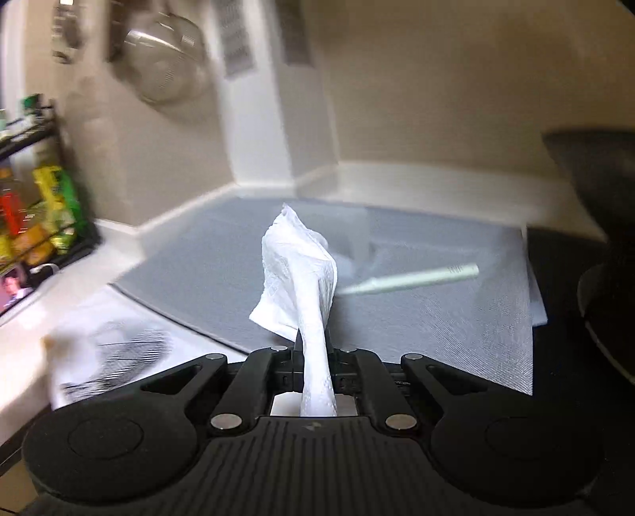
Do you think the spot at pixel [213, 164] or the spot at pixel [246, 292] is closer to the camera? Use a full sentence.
In the depth comparison of the spot at pixel [213, 164] and the spot at pixel [246, 292], the closer one is the spot at pixel [246, 292].
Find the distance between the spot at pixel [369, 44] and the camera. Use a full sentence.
The depth of the spot at pixel [369, 44] is 41.0 cm.
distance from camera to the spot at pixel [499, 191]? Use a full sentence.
The distance from the camera to the spot at pixel [499, 191] comes out to 40.8 cm.
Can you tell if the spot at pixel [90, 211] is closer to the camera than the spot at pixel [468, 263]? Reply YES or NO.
NO
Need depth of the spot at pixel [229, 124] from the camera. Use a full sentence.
Relative to the camera, the spot at pixel [229, 124] sits at a depth of 49.1 cm.
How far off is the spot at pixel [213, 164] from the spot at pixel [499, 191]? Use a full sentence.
The spot at pixel [213, 164] lies at a distance from the spot at pixel [499, 191] of about 50.6 cm.
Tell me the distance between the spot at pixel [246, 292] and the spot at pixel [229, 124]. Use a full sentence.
Measured in 3D, the distance from the spot at pixel [246, 292] to the spot at pixel [229, 124] is 36.0 cm.
